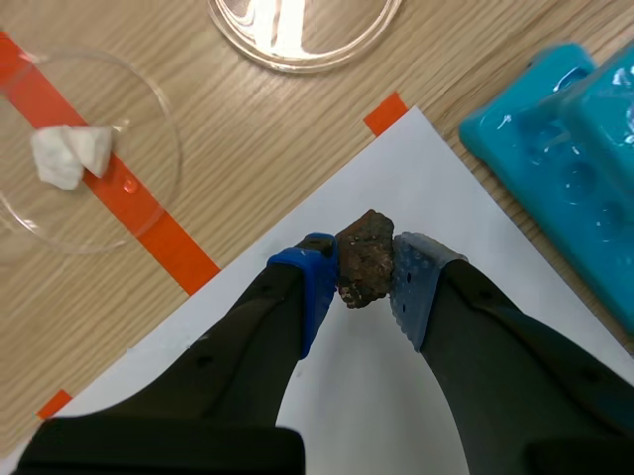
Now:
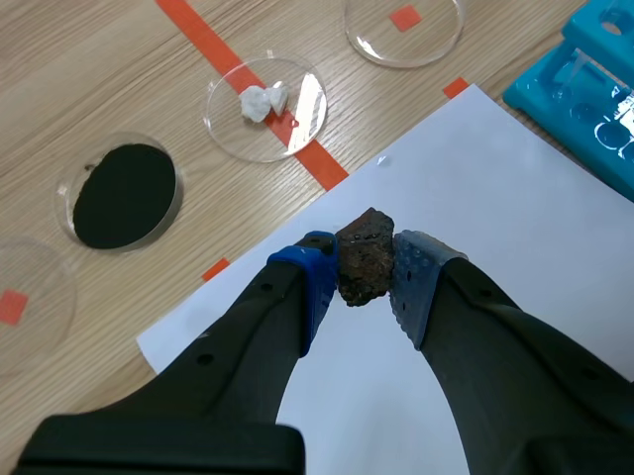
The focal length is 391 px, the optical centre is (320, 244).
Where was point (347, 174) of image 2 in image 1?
[218, 269]
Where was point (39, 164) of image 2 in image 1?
out of view
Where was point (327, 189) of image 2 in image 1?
[190, 292]
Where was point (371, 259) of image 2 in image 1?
moved
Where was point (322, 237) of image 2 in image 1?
on the gripper
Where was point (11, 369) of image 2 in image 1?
out of view
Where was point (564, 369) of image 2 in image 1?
on the gripper
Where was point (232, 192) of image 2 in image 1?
[55, 297]
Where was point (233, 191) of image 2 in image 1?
[57, 296]
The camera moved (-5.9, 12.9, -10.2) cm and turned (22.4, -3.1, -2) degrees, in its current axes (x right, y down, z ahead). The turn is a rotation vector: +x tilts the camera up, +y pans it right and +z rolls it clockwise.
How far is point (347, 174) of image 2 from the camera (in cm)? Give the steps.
Same point in image 1: (218, 269)
Lens distortion: small
Corrected for the turn = (218, 269) rotated by (-22.4, 3.1, 2) degrees = (227, 430)
Shift in y = 430 - 174 = 256 px
Pixels from centre = 430 - 244 = 186 px
Depth = (focal length * move down - pixels from centre * move ahead) / shift = (391 * 12.9 - 186 * (-10.2)) / 256 = (5043.9 - (-1897.2)) / 256 = 6941.1 / 256 = 27.1 cm
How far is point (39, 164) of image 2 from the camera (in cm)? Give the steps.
Same point in image 1: out of view, so can't triangulate
Estimated depth ~ 28.8 cm
